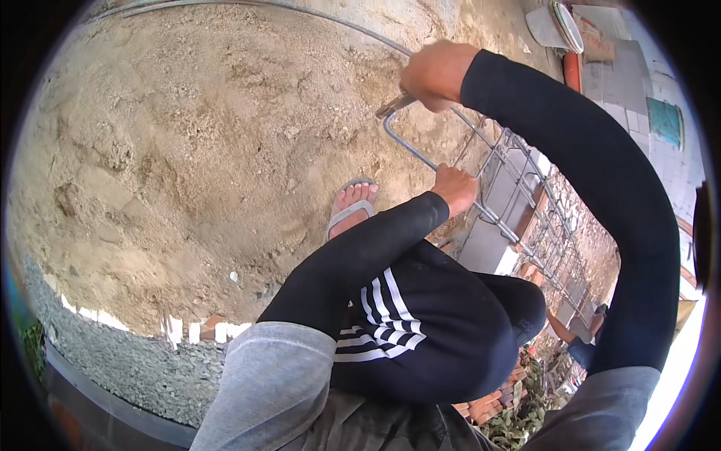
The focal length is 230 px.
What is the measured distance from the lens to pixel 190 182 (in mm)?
323

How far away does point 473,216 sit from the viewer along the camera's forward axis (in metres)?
0.794

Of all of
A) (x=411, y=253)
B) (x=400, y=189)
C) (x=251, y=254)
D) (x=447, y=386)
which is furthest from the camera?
(x=400, y=189)

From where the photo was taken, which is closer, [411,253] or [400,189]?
[411,253]

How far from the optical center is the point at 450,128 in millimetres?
632

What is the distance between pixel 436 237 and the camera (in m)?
0.762

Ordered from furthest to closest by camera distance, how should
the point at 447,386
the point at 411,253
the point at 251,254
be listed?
the point at 251,254
the point at 411,253
the point at 447,386

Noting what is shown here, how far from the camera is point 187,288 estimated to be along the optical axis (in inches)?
16.57

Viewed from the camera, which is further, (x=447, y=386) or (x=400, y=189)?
(x=400, y=189)

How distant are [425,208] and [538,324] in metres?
0.305

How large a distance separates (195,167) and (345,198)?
360mm

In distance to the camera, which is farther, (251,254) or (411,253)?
(251,254)

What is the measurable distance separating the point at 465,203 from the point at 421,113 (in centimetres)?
36.3

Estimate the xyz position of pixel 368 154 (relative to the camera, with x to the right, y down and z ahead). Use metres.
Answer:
(0.026, -0.219, 0.578)

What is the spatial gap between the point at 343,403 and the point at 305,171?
18.11 inches

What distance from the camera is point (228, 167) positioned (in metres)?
0.368

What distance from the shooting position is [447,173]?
15.85 inches

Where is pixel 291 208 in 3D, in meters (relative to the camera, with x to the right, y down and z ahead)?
(-0.156, -0.069, 0.519)

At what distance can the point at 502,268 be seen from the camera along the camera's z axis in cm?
65.8

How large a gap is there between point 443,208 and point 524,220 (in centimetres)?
46.6

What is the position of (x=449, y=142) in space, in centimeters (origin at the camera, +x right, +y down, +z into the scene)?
(29.2, -30.6, 65.0)

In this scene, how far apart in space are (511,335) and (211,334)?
0.669 metres

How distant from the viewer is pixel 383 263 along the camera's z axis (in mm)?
314
